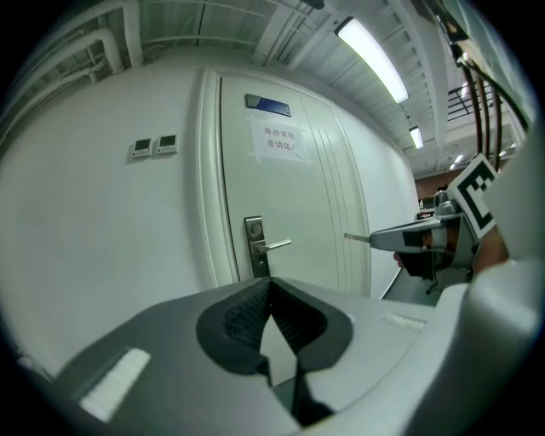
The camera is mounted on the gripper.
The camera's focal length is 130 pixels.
Operator: Estimate the real-world distance between the point at <364, 129> and the point at <192, 311>. Report lengths in millimeters.
Robot: 1851
Operator: The point at <155, 228> and the point at <192, 311>: which is further from the camera?
Robot: point at <155, 228>
Operator: what depth is the point at <172, 297> at
Report lengths in millimeters.
Robot: 350
Operator: How much further from the camera does the point at <364, 129> appear to be than the point at <294, 118>, in millimeters?
Robot: 451
